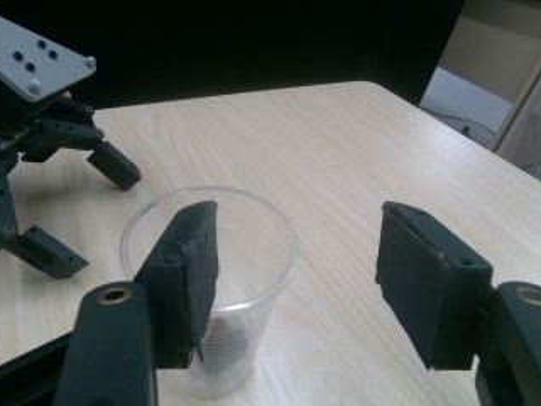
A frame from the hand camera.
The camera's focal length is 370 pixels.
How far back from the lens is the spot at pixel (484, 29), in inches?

roughly 56.0 in

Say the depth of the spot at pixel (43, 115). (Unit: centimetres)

roughly 25.5 cm

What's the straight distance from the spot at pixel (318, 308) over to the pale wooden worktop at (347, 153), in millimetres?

roughly 199 mm

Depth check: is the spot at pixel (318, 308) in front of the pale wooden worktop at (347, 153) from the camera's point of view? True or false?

true

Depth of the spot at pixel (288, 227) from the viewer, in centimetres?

roughly 15.8 cm

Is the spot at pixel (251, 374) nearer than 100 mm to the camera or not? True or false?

false

